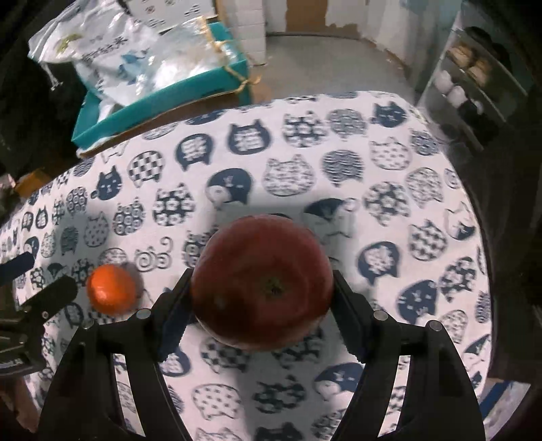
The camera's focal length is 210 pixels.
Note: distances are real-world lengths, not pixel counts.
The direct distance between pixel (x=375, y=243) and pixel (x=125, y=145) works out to 25.7 centimetres.
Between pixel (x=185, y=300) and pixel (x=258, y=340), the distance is 3.8 centimetres.
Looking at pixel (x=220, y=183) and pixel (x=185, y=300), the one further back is pixel (x=220, y=183).
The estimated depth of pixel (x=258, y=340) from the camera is 7.8 centimetres.
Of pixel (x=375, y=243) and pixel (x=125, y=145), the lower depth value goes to pixel (x=375, y=243).
